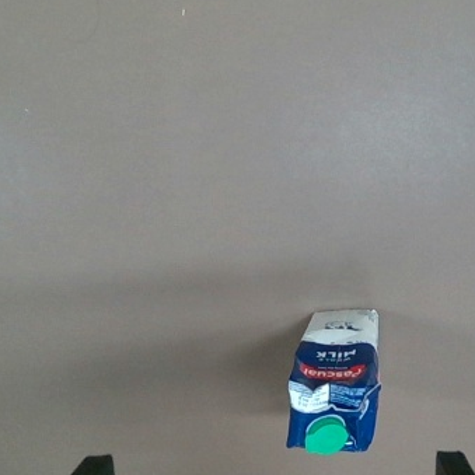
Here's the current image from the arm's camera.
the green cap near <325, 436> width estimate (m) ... 0.03
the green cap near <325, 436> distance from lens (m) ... 0.42
